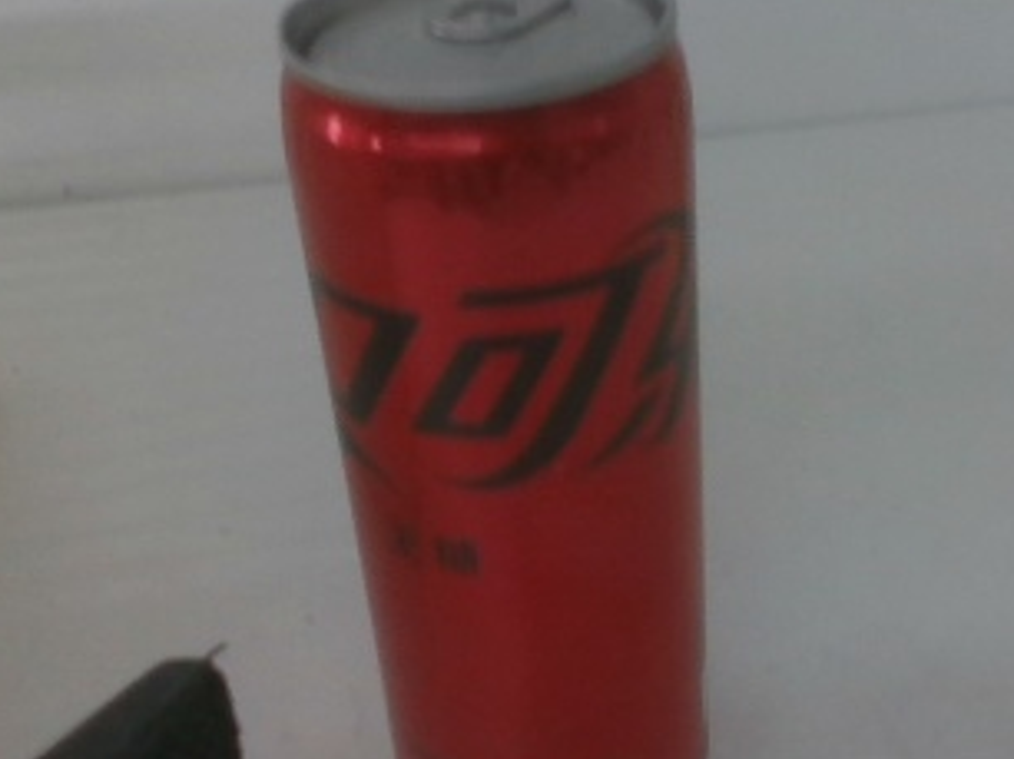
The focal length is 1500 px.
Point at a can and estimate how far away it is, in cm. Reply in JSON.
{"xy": [502, 409], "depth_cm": 19.1}
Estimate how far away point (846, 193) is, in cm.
47.5
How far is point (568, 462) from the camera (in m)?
0.20
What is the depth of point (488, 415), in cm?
19.2
